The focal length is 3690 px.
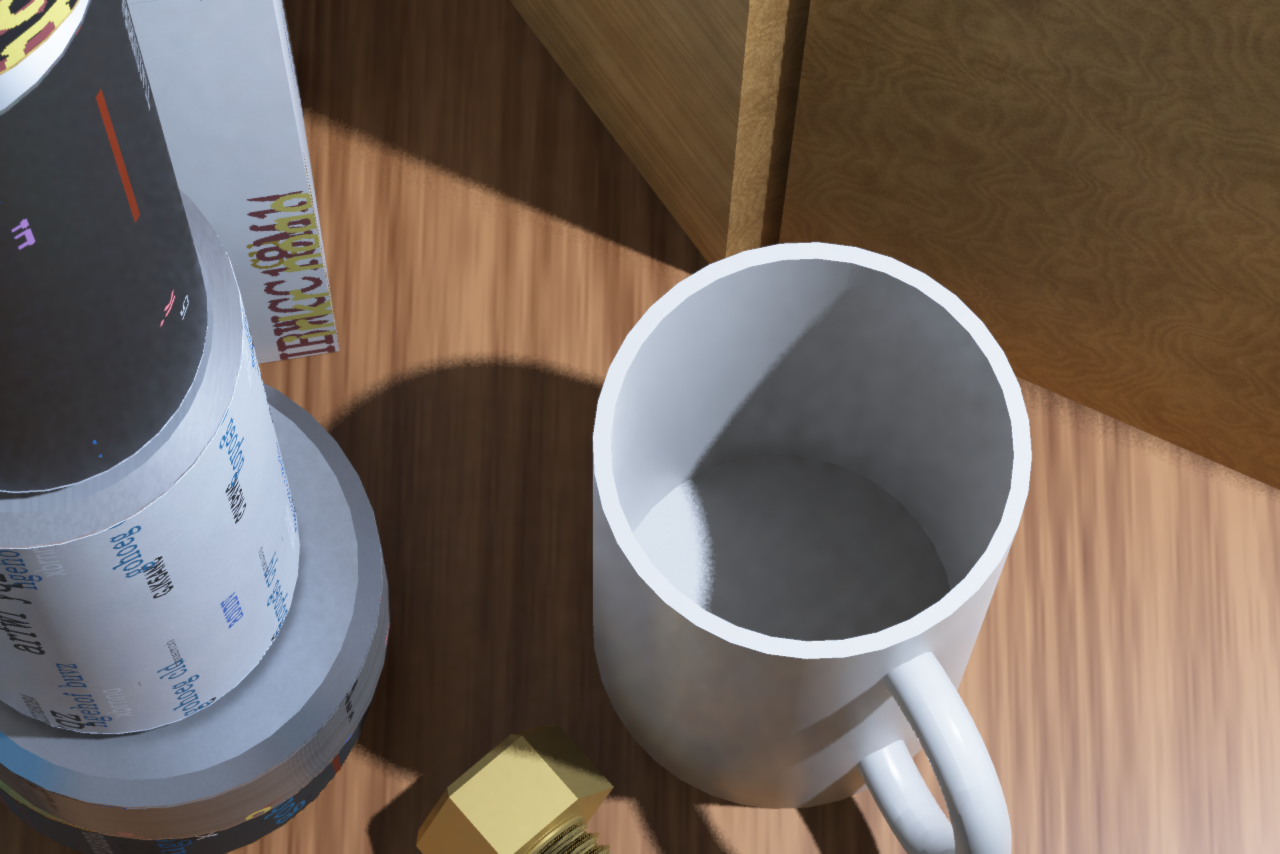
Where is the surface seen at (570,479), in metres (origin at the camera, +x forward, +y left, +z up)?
(0.745, 0.014, -0.011)

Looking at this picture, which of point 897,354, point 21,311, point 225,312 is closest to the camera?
point 21,311

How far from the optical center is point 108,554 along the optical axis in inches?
21.88

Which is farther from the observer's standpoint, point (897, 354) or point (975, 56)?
point (897, 354)

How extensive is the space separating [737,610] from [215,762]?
125 mm

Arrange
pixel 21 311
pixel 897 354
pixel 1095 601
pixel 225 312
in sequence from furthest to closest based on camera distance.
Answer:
1. pixel 1095 601
2. pixel 897 354
3. pixel 225 312
4. pixel 21 311

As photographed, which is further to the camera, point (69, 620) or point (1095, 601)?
point (1095, 601)

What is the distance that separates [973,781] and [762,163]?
13.9 centimetres

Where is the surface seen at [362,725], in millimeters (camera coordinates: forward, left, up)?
(722, 54, -58)

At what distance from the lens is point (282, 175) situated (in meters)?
0.663

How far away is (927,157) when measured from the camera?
675 millimetres

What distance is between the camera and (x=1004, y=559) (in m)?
0.637

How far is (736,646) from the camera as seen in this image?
24.39 inches

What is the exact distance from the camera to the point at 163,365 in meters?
0.523

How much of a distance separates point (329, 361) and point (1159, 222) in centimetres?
18.5

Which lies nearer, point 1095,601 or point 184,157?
point 184,157

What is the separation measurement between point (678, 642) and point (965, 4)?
0.393ft

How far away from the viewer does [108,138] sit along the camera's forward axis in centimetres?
45.3

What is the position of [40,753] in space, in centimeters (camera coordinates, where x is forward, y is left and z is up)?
(65.4, 10.6, -5.8)

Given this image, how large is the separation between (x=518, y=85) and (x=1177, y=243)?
6.68 inches

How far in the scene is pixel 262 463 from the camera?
1.947 feet

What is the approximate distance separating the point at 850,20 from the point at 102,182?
0.210m

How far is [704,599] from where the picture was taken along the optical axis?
0.734 metres
